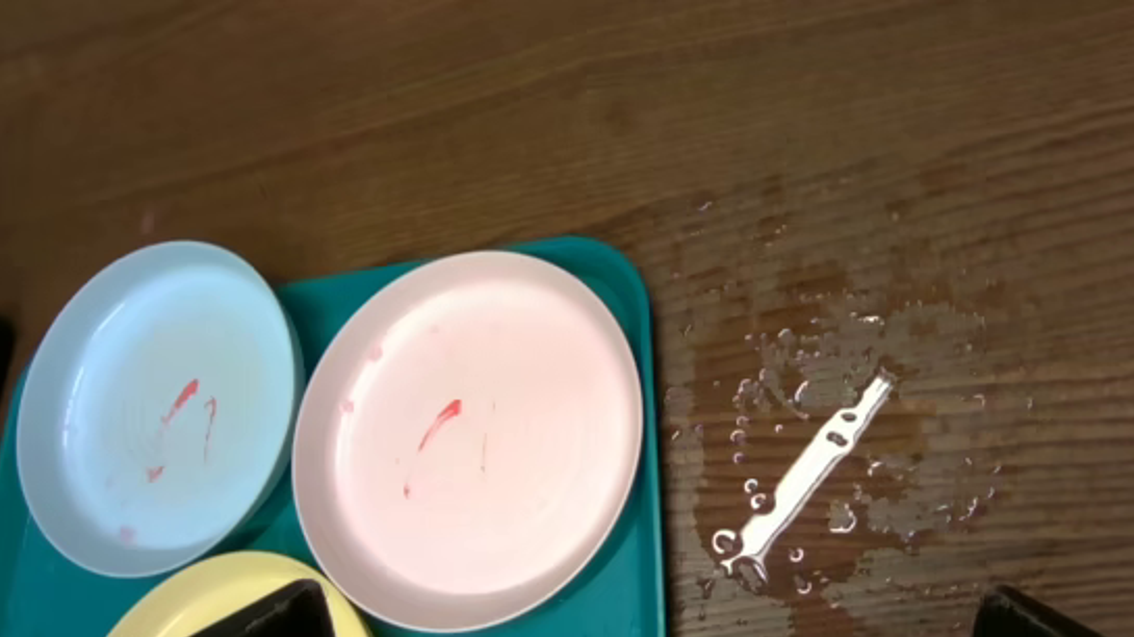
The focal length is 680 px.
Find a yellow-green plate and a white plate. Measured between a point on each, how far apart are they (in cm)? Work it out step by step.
Yellow-green plate: at (221, 583), depth ~ 34.4 cm
White plate: at (471, 419), depth ~ 34.5 cm
Difference across the image ~ 15.4 cm
Depth difference = 34.5 - 34.4 = 0.1 cm
Straight-line distance = sqrt(difference across the image**2 + depth difference**2) = sqrt(15.4**2 + 0.1**2) = 15.4 cm
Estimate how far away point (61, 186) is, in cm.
49.1
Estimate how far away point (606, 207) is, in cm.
36.9
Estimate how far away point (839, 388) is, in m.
0.311
